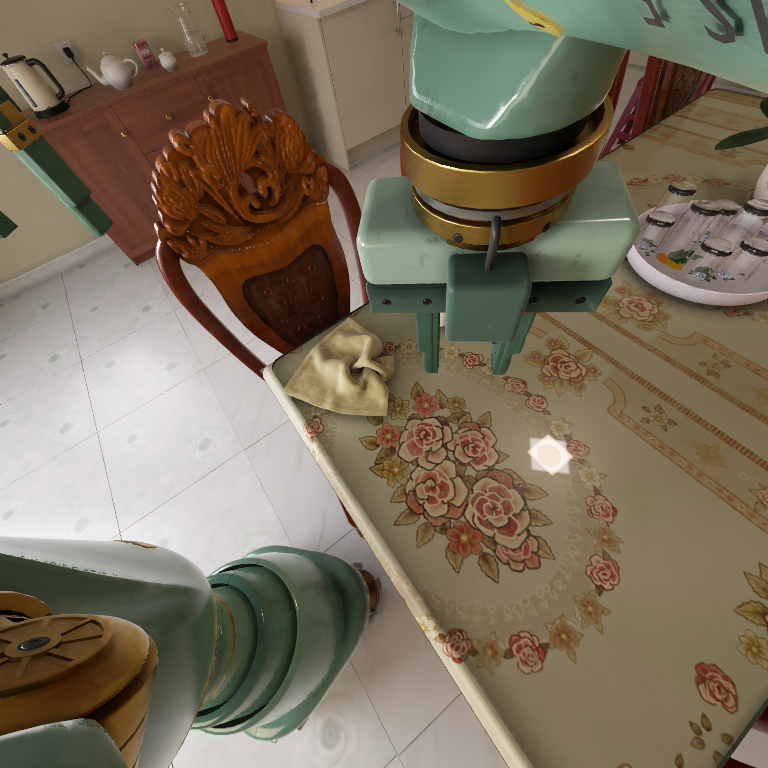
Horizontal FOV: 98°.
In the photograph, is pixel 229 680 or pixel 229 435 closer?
pixel 229 680

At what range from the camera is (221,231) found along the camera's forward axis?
25.42 inches

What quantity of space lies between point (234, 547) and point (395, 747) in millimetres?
842

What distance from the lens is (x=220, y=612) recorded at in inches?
23.31

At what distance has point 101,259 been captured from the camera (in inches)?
100.48

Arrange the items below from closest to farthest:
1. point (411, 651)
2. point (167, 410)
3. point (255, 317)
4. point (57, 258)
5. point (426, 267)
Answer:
point (426, 267) → point (255, 317) → point (411, 651) → point (167, 410) → point (57, 258)

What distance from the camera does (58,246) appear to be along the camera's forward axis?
243.2 cm

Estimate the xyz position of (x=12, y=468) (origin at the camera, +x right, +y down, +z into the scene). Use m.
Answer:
(-1.878, 0.427, 1.672)

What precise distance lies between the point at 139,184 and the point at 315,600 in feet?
8.725

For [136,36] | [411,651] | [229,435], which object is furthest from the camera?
[136,36]

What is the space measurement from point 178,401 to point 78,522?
0.654 metres

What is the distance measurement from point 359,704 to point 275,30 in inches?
150.47

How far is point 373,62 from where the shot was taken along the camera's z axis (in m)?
2.326

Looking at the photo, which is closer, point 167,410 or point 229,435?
point 229,435

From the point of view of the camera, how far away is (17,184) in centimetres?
212.0

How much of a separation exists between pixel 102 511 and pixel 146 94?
7.441 ft

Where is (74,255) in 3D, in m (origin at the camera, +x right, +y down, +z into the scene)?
(-2.347, -0.974, 2.508)

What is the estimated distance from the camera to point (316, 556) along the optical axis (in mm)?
1044

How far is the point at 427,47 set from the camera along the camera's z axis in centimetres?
10.1

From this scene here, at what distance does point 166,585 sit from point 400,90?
3.340 m

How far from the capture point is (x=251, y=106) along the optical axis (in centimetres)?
56.1

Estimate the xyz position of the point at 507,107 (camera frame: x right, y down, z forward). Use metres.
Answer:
(0.033, -0.073, 0.088)

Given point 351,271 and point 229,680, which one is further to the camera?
point 351,271
